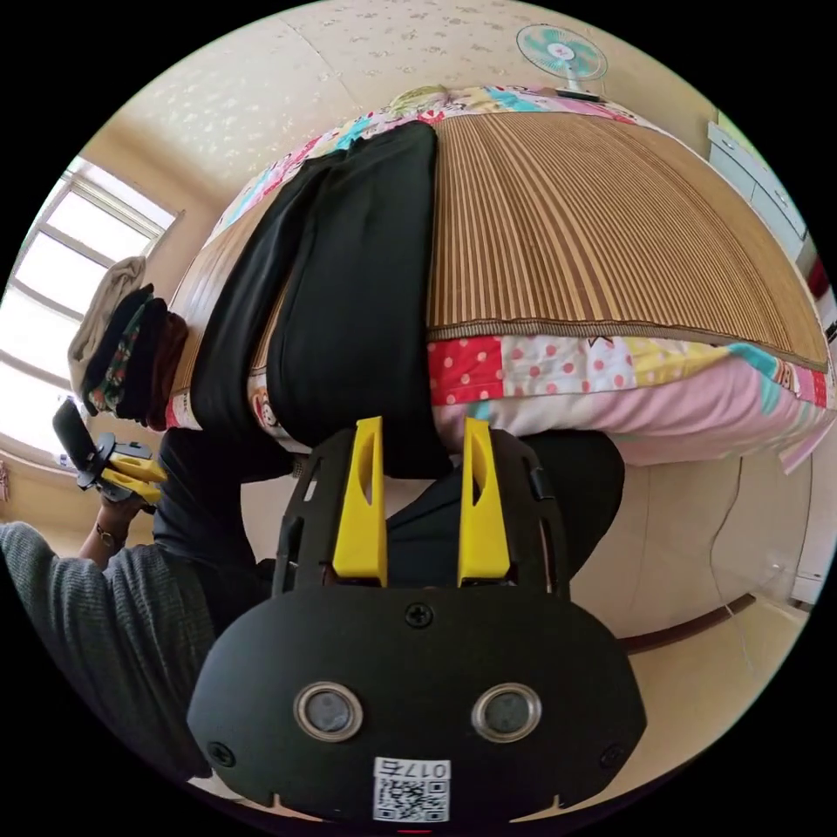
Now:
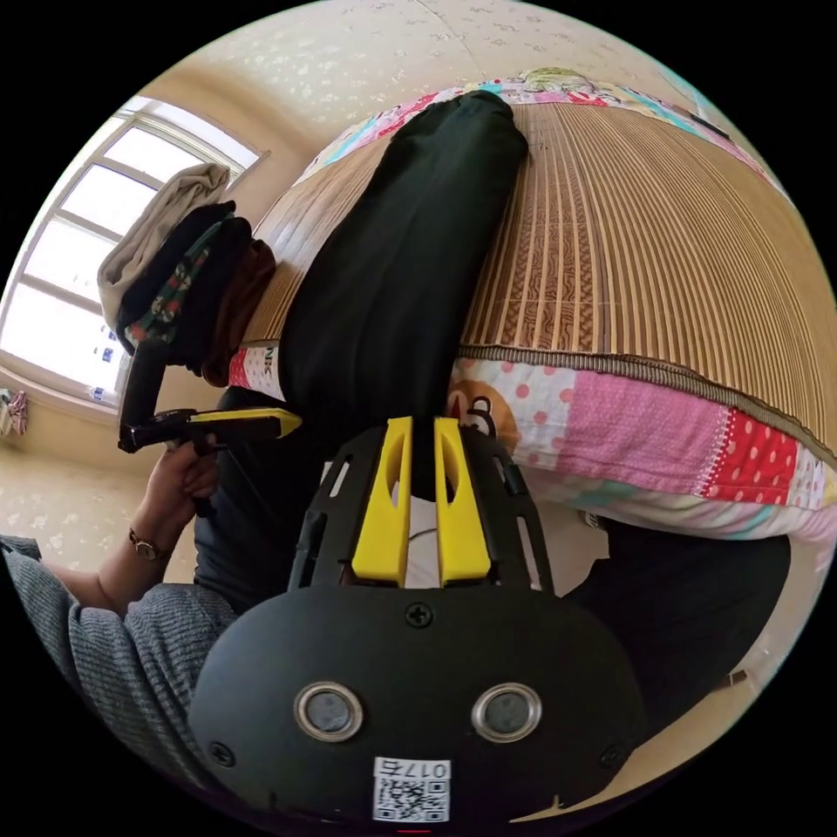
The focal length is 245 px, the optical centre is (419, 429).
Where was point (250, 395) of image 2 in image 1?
[180, 429]
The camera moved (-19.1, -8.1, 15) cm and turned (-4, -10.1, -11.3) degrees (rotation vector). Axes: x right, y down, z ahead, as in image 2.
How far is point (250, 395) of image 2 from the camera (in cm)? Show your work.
Same point in image 1: (180, 429)
Lens distortion: too large to triangulate
Depth by eye ~ 36.3 cm
